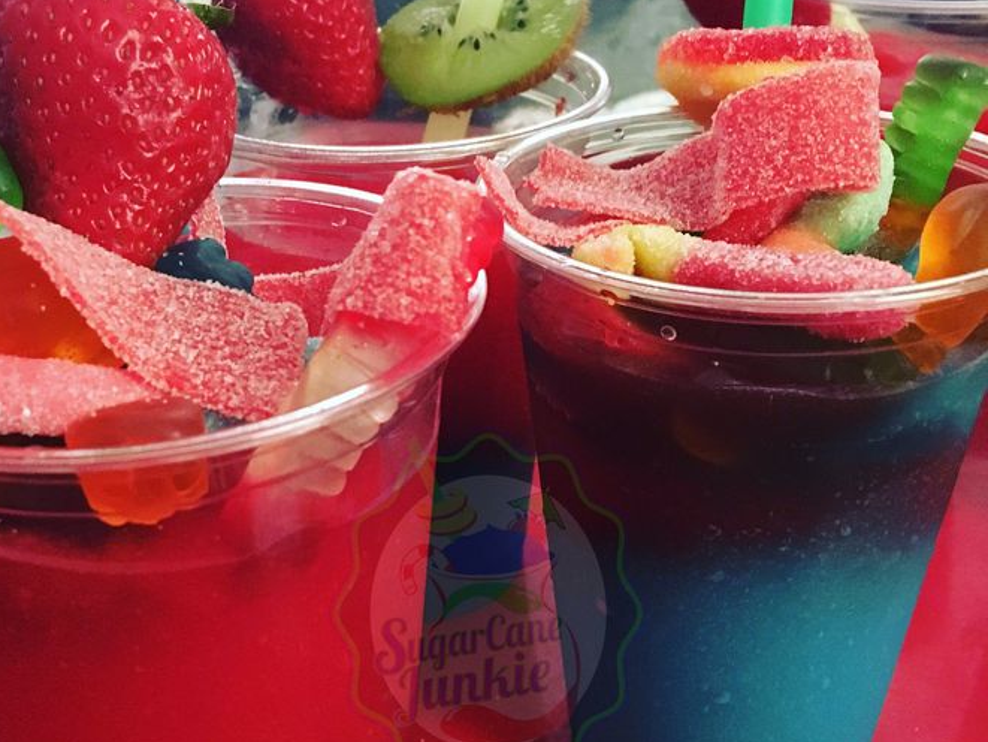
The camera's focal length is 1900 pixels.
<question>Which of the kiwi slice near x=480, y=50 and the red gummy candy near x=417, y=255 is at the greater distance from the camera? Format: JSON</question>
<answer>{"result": "kiwi slice"}</answer>
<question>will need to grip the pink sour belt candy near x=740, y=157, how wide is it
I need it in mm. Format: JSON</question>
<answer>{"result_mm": 24}</answer>
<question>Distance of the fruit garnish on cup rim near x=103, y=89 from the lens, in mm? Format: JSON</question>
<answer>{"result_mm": 301}</answer>
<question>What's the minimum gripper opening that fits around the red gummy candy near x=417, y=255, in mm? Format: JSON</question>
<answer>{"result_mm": 19}</answer>
